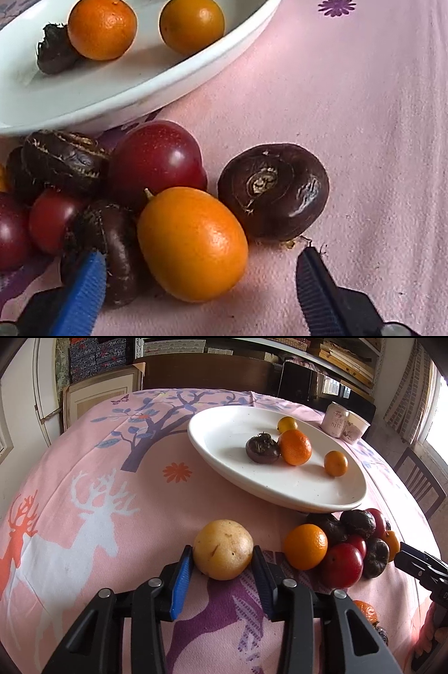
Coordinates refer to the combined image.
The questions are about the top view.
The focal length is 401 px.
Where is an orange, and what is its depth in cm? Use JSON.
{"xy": [193, 245], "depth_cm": 12.1}
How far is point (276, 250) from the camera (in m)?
0.143
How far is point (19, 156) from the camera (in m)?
0.191
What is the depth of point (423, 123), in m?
0.157
